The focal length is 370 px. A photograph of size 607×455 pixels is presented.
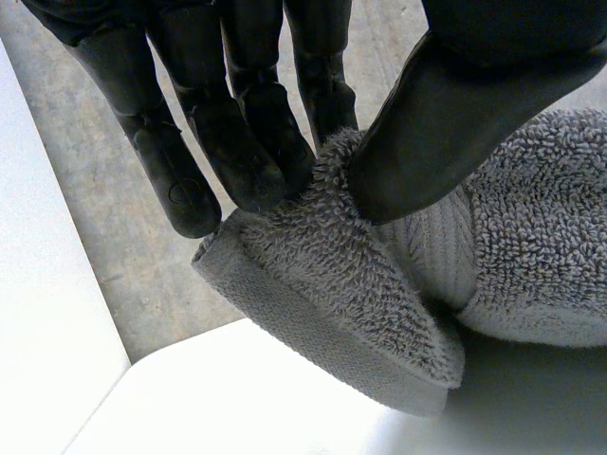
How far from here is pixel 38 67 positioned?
1.843 ft

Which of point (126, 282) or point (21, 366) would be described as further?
point (126, 282)

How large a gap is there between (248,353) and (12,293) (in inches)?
10.80

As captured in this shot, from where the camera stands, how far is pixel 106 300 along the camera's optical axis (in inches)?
23.59

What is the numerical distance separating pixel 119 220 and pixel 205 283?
0.170 meters

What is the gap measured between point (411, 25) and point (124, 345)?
0.720 meters

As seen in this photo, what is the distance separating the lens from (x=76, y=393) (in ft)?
1.417

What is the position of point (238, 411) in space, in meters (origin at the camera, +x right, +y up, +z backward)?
(-0.065, -0.179, -0.364)

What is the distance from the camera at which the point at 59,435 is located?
381mm

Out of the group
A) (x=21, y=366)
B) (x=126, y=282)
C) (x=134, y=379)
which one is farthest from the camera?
(x=126, y=282)

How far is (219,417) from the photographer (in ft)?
1.201

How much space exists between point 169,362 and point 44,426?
187 mm

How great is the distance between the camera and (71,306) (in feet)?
1.613

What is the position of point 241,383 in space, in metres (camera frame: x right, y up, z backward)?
(-0.071, -0.172, -0.418)

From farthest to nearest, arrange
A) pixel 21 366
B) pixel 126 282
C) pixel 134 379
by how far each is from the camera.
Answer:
pixel 126 282 > pixel 134 379 > pixel 21 366

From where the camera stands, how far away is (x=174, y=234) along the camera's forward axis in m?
0.607

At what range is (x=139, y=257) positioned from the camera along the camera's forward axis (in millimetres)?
603

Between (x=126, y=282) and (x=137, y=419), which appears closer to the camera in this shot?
(x=137, y=419)

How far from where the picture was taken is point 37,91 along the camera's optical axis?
56.4cm

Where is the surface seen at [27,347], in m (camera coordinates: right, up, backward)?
(-0.291, -0.123, -0.387)

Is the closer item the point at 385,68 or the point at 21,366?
the point at 21,366

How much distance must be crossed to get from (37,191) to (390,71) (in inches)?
22.91

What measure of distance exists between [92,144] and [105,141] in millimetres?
21
